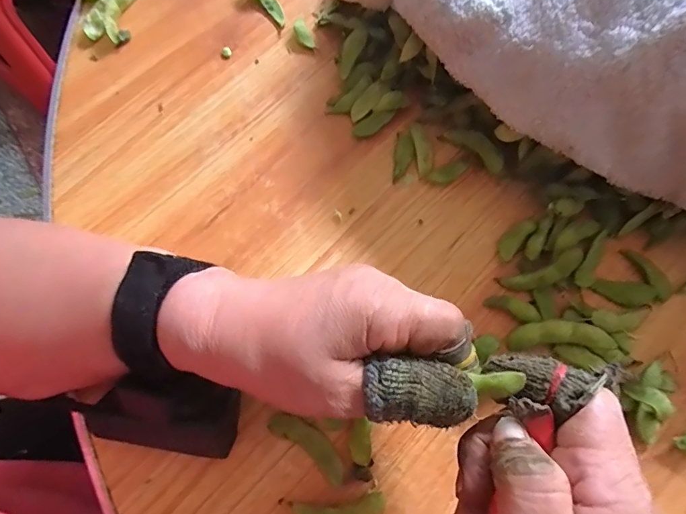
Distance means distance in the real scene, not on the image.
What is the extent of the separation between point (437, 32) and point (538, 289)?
0.163 meters

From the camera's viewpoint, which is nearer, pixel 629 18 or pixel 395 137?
pixel 629 18

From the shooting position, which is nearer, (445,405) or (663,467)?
(445,405)

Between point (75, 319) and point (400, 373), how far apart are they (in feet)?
0.488

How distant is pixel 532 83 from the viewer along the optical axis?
0.220 metres

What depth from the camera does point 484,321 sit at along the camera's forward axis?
256 mm

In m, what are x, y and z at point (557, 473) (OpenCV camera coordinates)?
(0.075, 0.076, 0.147)

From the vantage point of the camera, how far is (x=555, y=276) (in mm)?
250

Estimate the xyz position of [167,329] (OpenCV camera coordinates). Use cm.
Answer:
(-7.7, 3.2, 18.3)

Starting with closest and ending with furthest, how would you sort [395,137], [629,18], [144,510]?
[629,18] → [144,510] → [395,137]

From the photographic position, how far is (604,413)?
0.518 ft

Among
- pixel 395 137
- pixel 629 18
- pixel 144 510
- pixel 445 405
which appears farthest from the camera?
pixel 395 137

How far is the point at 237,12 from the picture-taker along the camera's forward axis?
0.330 metres

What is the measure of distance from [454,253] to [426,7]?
5.83 inches

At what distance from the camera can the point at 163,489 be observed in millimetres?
228

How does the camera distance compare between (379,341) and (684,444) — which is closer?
(379,341)

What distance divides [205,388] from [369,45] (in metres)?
0.251

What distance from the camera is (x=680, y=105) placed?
0.664 ft

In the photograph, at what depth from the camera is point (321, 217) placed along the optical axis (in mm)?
276

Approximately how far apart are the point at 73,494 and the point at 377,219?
0.969ft

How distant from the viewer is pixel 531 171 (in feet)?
0.903

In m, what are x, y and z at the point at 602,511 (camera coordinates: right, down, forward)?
(0.085, 0.083, 0.137)

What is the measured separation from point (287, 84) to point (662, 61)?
0.221m
